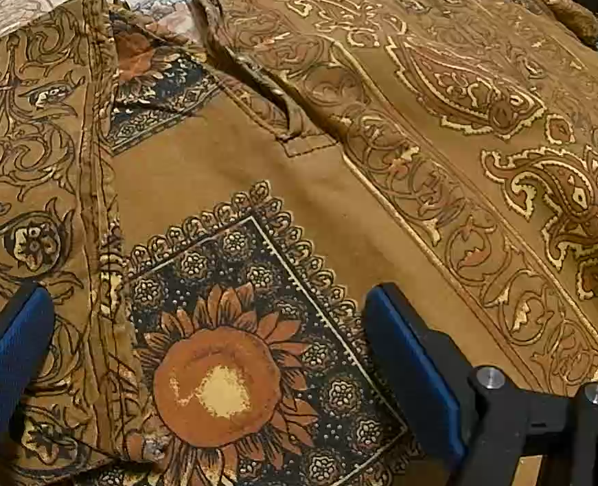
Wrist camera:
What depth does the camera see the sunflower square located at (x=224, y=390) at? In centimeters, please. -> Around 10.8 cm
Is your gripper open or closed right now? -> My gripper is open.
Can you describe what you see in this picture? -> A mustard-brown garment printed with sunflowers, paisleys and scrolling patterns lies between my gripper's blue-padded fingers.
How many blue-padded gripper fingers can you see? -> Two fingers.
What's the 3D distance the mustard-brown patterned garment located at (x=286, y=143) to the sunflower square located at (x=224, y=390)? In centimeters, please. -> Around 8.6 cm
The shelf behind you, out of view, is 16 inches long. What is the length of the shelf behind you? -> The shelf behind me is 16 inches long.
